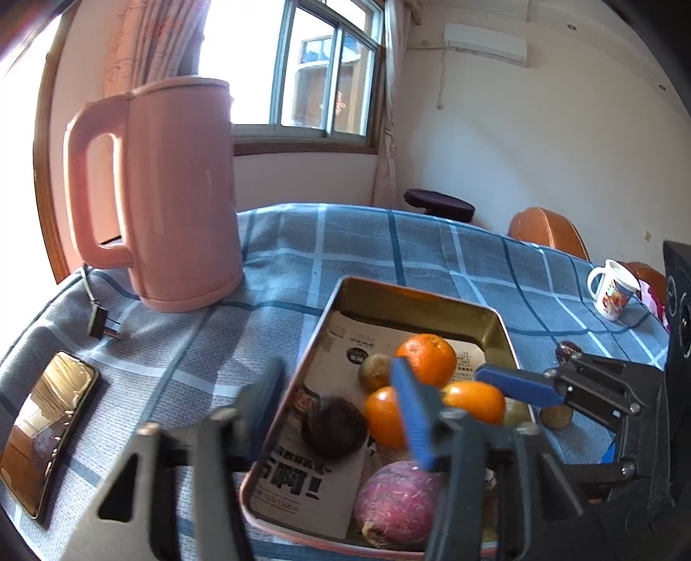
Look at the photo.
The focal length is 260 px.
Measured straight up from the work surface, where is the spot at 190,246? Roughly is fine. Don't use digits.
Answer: sixty-one millimetres
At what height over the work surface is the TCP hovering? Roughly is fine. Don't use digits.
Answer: fifty-two millimetres
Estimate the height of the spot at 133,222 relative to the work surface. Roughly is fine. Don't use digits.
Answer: ninety-four millimetres
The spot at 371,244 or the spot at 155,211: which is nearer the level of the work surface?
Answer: the spot at 371,244
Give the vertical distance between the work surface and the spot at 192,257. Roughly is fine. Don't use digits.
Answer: fifty millimetres
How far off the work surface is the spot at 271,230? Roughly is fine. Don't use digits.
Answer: thirty-six millimetres
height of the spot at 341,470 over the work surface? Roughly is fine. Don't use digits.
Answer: zero millimetres
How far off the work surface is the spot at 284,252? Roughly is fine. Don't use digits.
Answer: eighteen millimetres
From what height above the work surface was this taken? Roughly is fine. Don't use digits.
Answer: one hundred forty-nine millimetres
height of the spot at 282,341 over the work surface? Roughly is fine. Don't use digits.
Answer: zero millimetres
